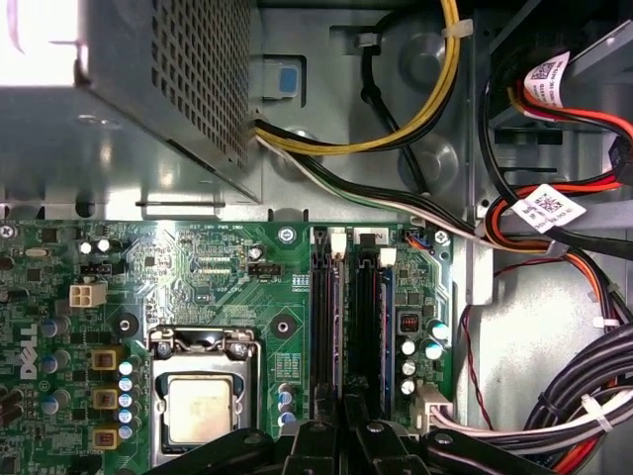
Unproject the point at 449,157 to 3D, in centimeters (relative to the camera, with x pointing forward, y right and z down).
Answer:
(19.7, 6.8, -4.3)

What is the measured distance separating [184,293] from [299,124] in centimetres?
10.0

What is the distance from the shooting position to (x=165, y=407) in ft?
0.592

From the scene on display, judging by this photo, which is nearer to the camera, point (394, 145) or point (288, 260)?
point (394, 145)

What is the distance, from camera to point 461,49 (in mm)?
196

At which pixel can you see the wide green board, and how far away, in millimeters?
(228, 287), 186 millimeters

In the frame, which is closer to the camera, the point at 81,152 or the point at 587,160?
the point at 81,152

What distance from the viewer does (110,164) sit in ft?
0.304

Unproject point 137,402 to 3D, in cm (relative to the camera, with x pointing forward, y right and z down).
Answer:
(18.2, -8.3, 7.5)

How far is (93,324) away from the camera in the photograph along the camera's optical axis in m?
0.186

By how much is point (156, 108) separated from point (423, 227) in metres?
0.143

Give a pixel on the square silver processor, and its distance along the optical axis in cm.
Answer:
(198,410), 18.0 cm

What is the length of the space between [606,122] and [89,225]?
20.9 centimetres

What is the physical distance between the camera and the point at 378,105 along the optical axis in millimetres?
193

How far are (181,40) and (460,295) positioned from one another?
0.551ft

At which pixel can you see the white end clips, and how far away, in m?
(385, 255), 0.165 m

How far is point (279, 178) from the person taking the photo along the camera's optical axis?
0.645ft

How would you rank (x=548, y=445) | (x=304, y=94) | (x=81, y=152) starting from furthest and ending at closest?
(x=304, y=94), (x=548, y=445), (x=81, y=152)

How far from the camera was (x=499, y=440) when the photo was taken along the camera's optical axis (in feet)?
0.463

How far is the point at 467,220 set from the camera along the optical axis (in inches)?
7.62
